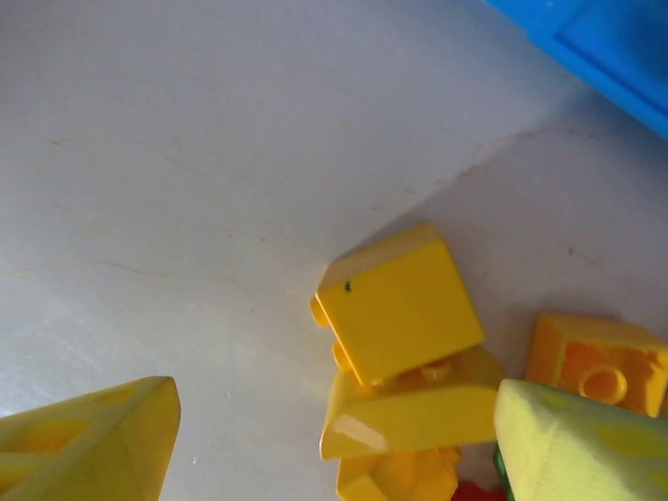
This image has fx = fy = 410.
Estimate how far from the lens the yellow legos at column 402, row 303 is. Answer: 0.113 meters
How far is the surface at column 26, row 227 from where the picture was taken? Answer: 0.155 meters
Judging from the image, how far is the surface at column 564, row 49 from the yellow legos at column 402, row 303? Answer: 0.073 meters
